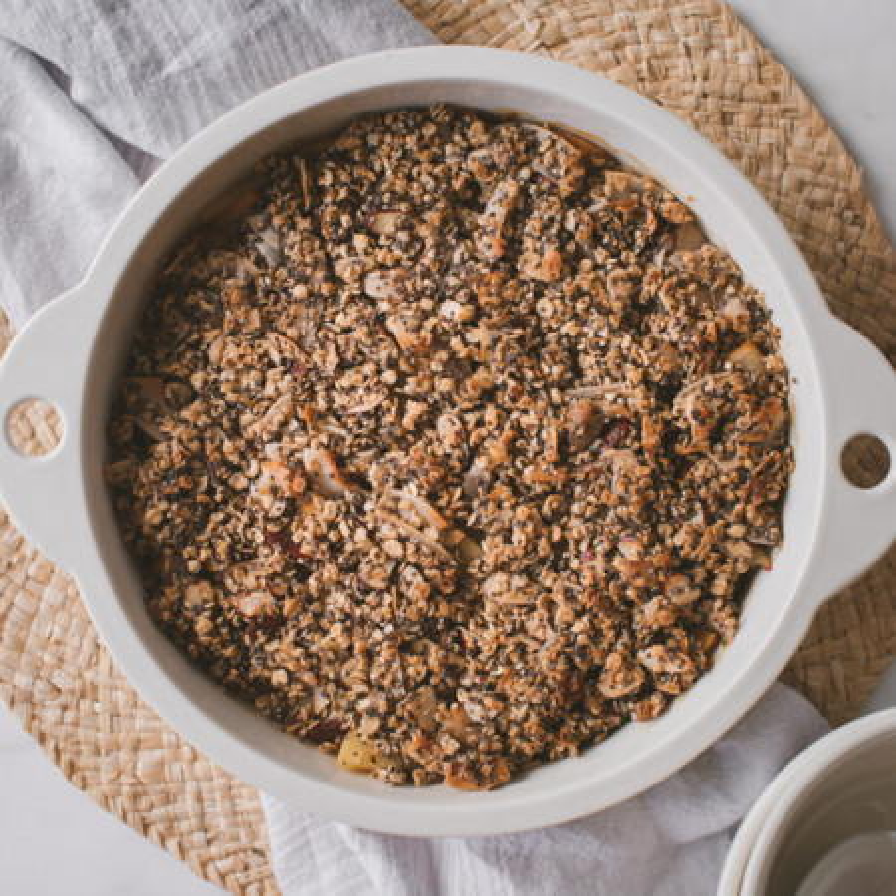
1. The browned crumb width, in centimeters? Digits only.
23.0
2. Estimate how far from the lens the browned crumb is. Measure in centimeters. Digits only.
44.1
